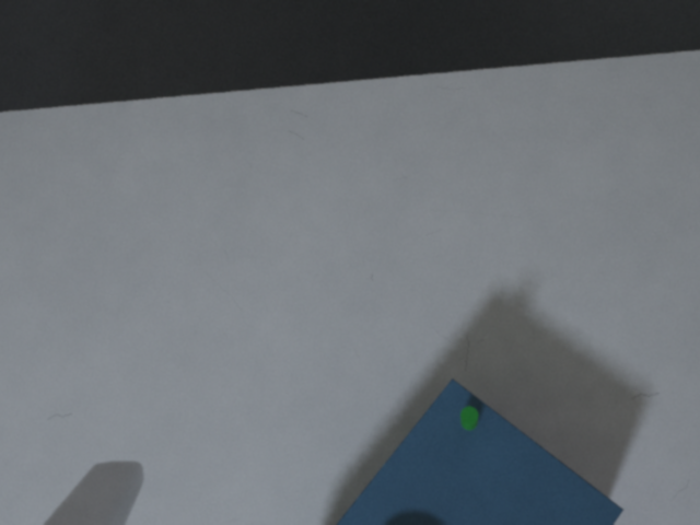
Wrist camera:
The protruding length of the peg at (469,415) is 1.2 centimeters.
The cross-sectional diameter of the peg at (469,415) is 0.6 centimeters.
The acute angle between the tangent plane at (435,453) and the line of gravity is 90 degrees.
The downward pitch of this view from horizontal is 66 degrees.
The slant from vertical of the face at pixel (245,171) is 90 degrees.
